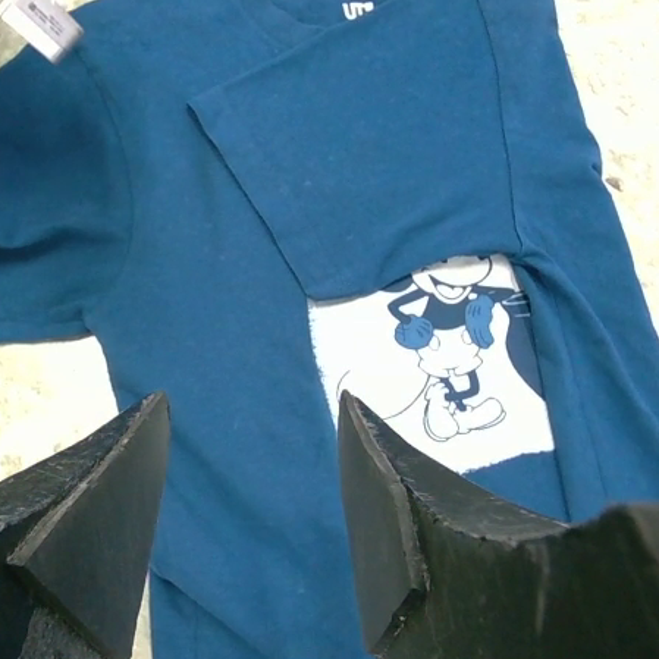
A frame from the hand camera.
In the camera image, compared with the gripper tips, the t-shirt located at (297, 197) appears higher.
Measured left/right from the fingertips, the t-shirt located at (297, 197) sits 0.02 m right.
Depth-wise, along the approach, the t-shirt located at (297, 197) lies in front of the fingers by 0.21 m.
